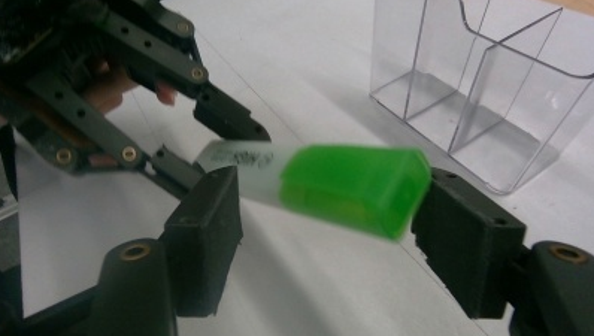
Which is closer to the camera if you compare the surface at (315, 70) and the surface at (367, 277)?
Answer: the surface at (367, 277)
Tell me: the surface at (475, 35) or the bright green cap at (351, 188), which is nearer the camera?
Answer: the bright green cap at (351, 188)
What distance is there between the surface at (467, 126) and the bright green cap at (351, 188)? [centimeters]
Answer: approximately 13.5 centimeters
